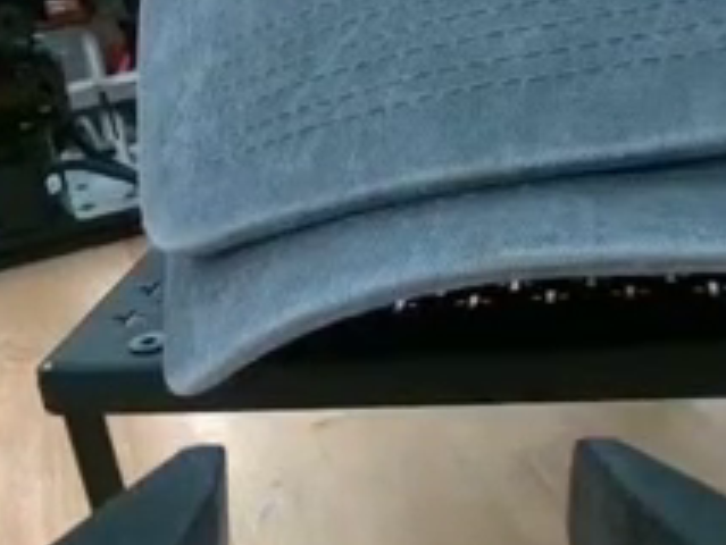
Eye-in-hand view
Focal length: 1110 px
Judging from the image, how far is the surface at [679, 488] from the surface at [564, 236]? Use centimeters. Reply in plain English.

The direct distance between the surface at [679, 488] and the surface at [564, 236] works out to 7.6 cm.

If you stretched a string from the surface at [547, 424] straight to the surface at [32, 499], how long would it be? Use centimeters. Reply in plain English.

The distance from the surface at [547, 424] to the surface at [32, 499] is 21.5 cm.

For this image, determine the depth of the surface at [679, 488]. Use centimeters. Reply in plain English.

Along the camera's viewing axis, the surface at [679, 488] is 9.2 cm out.

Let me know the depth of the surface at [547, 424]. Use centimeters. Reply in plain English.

The surface at [547, 424] is at a depth of 44.9 cm.

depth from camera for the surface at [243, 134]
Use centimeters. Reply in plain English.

The camera sees the surface at [243, 134] at a depth of 19.3 cm.

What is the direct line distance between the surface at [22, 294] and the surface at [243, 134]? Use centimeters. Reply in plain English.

The estimated distance from the surface at [243, 134] to the surface at [22, 294] is 51.9 cm.

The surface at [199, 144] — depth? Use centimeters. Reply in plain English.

By my estimate, the surface at [199, 144] is 20.1 cm from the camera.

